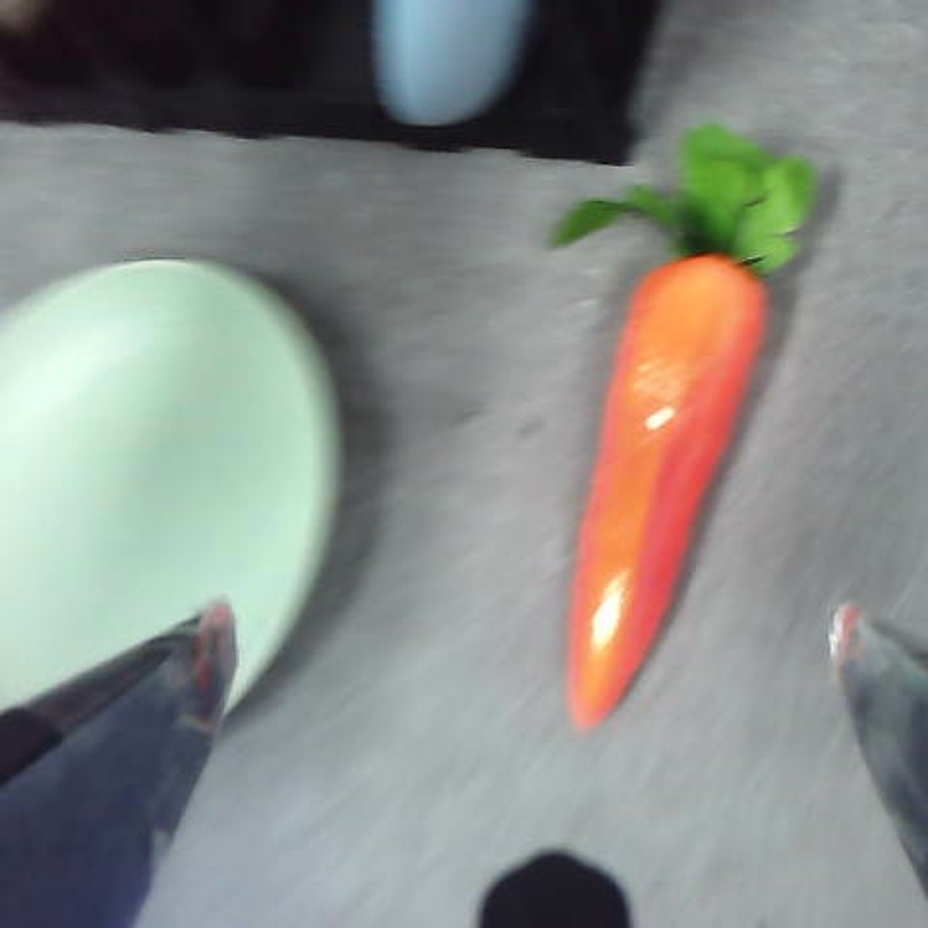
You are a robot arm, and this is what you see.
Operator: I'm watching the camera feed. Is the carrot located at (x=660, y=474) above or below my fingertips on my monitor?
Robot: Above
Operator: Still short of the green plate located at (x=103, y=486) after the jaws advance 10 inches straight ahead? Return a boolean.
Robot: False
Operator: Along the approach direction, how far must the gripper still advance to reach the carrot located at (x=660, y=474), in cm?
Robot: 11.5 centimetres
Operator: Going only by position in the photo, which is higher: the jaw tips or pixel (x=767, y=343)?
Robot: Pixel (x=767, y=343)
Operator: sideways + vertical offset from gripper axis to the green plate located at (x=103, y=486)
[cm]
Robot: Left 17.2 centimetres, then down 6.2 centimetres
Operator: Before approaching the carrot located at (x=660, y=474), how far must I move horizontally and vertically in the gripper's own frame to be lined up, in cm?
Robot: Right 3.4 centimetres, then down 2.1 centimetres
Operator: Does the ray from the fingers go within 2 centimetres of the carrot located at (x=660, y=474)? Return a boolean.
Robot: False
